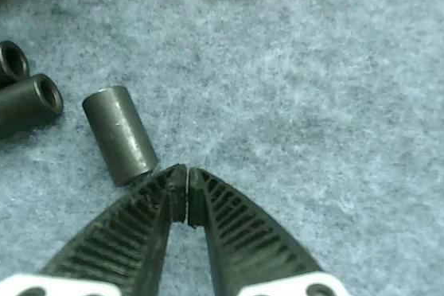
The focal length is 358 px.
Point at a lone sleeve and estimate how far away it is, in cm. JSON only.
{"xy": [118, 135], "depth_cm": 12.9}
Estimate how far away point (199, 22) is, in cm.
14.6
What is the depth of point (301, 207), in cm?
13.1
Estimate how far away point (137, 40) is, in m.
0.15
